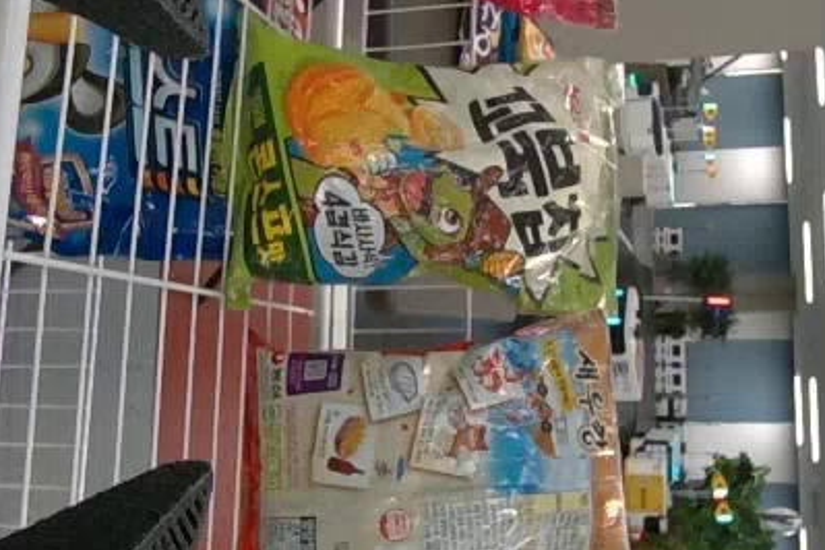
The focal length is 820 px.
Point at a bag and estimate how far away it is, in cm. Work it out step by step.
Pixel: (387, 172)
Edge pixels: (241, 160), (612, 188)
Size in pixels = sqrt((612 - 241)^2 + (188 - 160)^2) = 372 px
True size: about 21.0 cm
Distance from the camera = focal length * true size / size in pixels = 820 * 21.0 / 372 = 46.3 cm
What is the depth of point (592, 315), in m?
0.464
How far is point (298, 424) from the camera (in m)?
0.411
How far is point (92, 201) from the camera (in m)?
0.444
